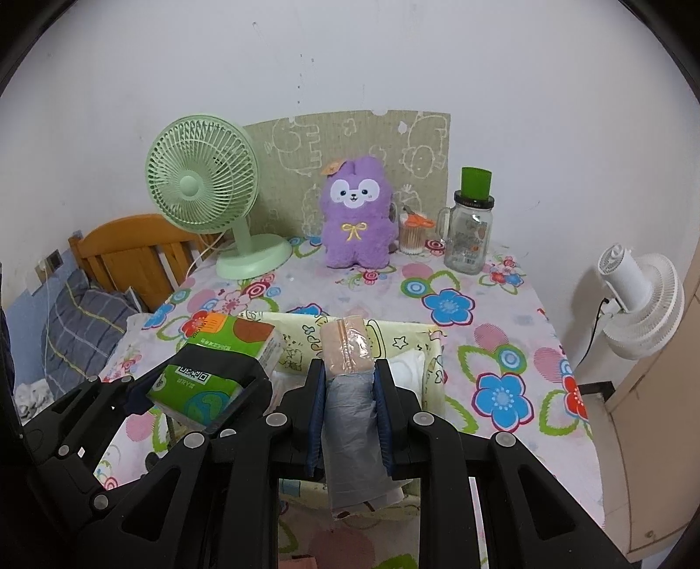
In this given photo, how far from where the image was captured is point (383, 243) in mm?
467

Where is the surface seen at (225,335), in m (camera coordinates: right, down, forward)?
(-0.070, 0.020, 0.143)

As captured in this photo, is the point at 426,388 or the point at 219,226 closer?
the point at 426,388

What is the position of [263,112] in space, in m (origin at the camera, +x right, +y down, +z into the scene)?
(-0.179, -0.396, 0.450)

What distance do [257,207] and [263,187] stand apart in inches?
2.13

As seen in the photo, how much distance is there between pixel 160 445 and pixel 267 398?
0.238m

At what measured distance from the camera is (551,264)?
543mm

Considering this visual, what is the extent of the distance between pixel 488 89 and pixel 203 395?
61.5 centimetres

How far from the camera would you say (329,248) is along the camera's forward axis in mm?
482

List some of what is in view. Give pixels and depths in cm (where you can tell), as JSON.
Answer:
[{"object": "white fan", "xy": [635, 302]}, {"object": "grey plastic-wrapped roll", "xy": [352, 420], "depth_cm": 9.7}, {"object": "wooden headboard", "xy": [131, 250], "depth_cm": 69.3}]

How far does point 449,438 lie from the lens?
6.6cm

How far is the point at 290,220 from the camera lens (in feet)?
1.985

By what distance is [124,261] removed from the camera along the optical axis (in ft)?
2.392

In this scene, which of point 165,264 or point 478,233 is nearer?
point 478,233

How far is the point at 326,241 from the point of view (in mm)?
483

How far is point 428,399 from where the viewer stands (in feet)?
0.592

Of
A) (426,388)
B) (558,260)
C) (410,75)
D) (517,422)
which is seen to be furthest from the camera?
(558,260)

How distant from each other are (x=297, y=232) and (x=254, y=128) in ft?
0.892
